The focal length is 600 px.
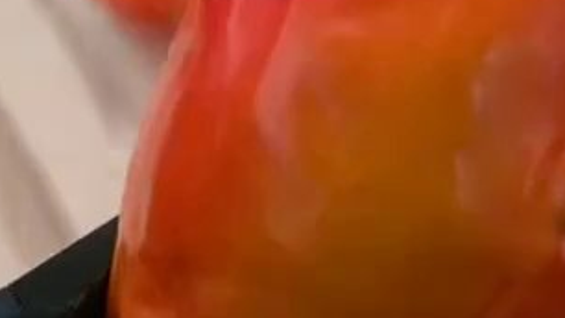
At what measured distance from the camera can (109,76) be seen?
0.842 ft

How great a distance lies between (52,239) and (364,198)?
0.206m

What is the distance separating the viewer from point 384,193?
54 mm

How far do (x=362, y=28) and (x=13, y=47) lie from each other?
258mm

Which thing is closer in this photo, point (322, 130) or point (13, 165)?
point (322, 130)

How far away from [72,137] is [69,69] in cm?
3.5

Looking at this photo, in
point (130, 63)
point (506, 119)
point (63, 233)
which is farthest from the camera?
point (130, 63)

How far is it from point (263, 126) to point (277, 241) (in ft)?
0.036

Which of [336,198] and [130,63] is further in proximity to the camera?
[130,63]

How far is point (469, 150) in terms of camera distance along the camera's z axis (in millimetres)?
53

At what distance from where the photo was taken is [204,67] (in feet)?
0.200

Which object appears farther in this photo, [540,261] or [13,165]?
[13,165]

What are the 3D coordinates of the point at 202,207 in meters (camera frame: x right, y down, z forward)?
(-0.008, 0.005, 0.060)

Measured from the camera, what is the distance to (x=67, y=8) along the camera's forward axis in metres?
0.274

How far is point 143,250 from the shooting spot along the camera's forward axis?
68 millimetres

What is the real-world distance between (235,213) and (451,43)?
2.5 cm

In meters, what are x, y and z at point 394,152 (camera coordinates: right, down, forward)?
(0.010, -0.001, 0.053)

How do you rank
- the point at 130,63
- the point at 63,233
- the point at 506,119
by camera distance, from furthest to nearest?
the point at 130,63 → the point at 63,233 → the point at 506,119

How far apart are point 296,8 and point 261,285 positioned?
0.027 meters

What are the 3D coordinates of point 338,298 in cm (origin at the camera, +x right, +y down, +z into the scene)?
(0.5, 1.3, 5.7)

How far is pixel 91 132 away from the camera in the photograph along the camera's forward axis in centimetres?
24.7

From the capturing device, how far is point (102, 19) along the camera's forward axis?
0.268 meters

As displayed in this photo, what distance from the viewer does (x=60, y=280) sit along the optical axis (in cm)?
7.4
